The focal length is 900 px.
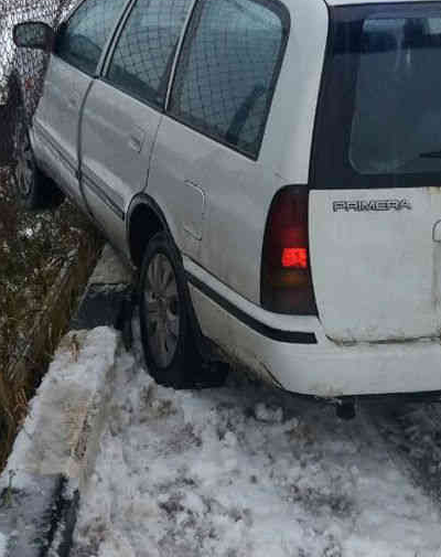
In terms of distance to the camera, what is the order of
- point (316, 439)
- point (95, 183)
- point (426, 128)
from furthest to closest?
1. point (95, 183)
2. point (316, 439)
3. point (426, 128)

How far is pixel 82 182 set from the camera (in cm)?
465

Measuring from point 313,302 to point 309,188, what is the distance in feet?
1.18

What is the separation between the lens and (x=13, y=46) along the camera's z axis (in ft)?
18.5

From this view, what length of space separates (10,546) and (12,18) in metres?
4.29

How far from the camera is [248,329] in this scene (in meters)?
2.99

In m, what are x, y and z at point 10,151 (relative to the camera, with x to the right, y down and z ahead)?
(-1.40, -0.85, 6.01)

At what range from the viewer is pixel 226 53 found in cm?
330

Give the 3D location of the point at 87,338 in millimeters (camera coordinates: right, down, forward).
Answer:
(-547, 243, 3776)

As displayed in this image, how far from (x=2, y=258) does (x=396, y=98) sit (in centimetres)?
278

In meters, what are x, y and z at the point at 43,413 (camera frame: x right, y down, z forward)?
(-0.62, 0.47, 3.22)

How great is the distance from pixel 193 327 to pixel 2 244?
75.1 inches

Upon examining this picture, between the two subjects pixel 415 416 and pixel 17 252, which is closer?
pixel 415 416

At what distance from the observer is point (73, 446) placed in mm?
3046

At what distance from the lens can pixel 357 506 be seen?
303 centimetres

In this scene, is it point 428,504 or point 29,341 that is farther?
point 29,341

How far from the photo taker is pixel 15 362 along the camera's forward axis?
146 inches

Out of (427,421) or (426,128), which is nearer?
(426,128)

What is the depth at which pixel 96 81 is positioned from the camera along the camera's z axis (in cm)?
447

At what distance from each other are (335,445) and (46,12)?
4.47 meters

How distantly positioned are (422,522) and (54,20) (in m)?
5.02

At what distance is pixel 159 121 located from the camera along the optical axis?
365 centimetres

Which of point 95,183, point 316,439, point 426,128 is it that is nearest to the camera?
point 426,128
